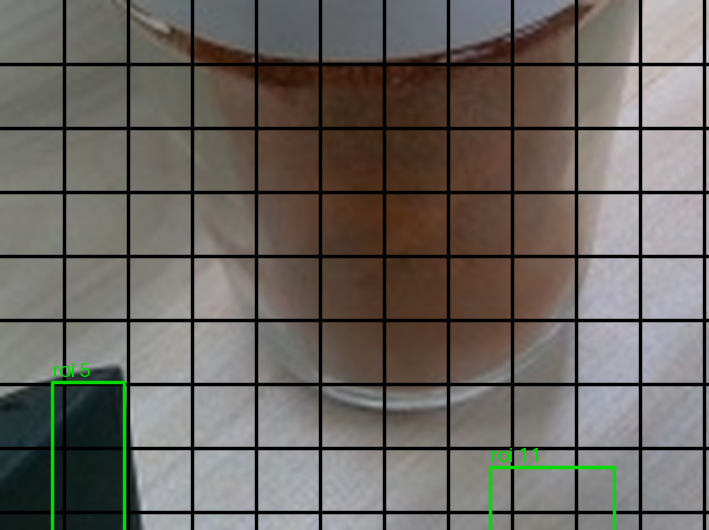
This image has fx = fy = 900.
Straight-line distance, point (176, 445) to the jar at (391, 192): 69mm.
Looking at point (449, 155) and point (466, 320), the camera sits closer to point (449, 155).
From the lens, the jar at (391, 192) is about 101mm away.
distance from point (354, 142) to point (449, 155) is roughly 10mm
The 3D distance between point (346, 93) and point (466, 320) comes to 46mm.
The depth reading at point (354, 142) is 95mm.
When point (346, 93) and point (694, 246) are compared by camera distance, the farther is point (694, 246).
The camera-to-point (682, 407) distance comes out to 142mm.
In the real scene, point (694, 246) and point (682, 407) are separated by 33mm, point to point.
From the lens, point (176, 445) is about 149mm away.
